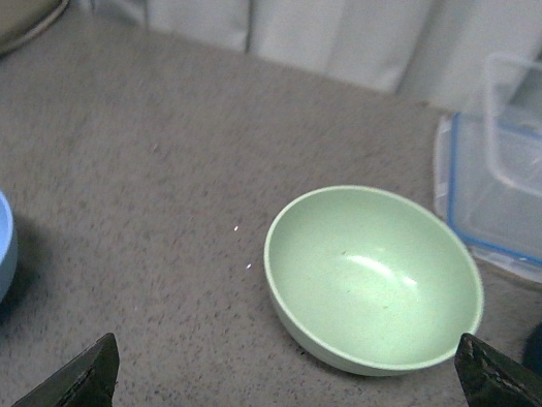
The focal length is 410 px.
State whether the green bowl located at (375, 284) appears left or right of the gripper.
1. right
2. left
1.
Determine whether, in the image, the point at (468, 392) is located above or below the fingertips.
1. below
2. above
1.
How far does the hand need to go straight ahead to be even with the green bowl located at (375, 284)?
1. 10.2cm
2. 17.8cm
2.
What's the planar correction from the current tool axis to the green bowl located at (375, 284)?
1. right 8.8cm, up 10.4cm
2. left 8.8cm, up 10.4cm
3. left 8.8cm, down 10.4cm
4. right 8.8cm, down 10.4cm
4.
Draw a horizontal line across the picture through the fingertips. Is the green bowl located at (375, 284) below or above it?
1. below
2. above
2.
